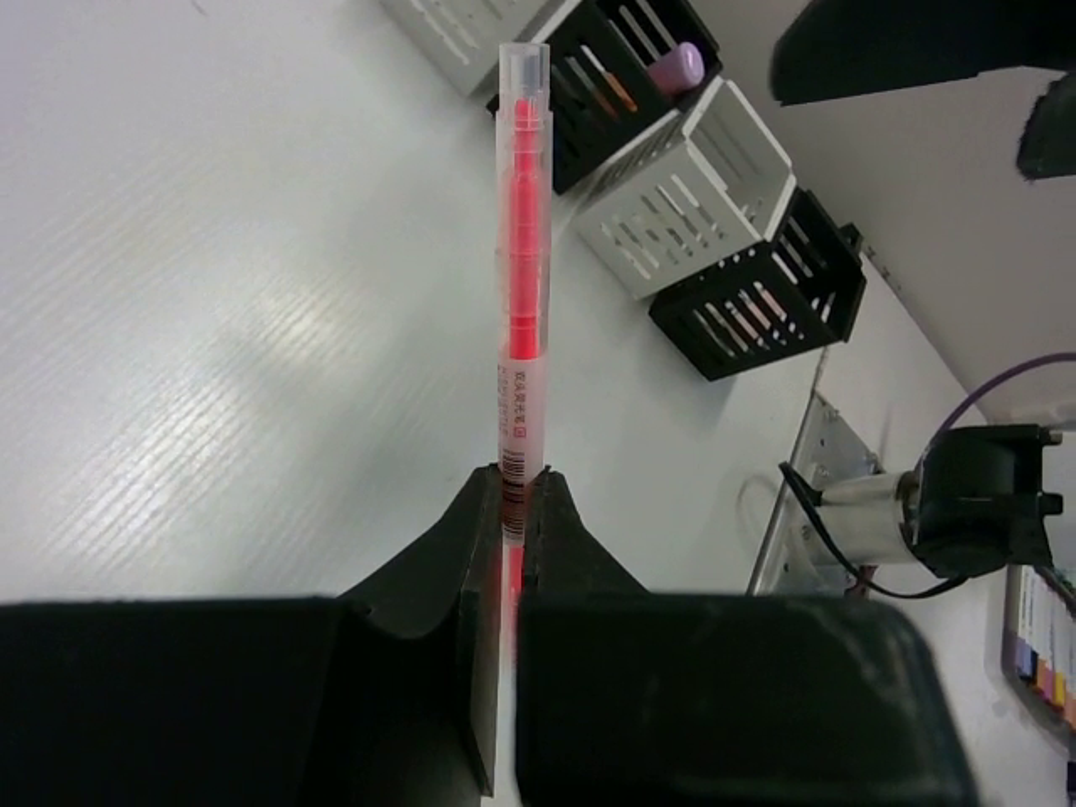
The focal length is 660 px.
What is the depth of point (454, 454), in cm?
35.7
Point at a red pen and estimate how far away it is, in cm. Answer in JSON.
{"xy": [525, 118], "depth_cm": 12.1}
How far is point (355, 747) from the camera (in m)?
0.045
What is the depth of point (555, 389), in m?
0.407
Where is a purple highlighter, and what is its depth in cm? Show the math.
Location: (678, 71)
Edge pixels: (657, 87), (701, 56)
Size in pixels = sqrt((701 - 657)**2 + (87 - 56)**2) = 54 px
Real size ~ 2.9 cm
Depth = focal length * real size / size in pixels = 660 * 2.9 / 54 = 35.4 cm
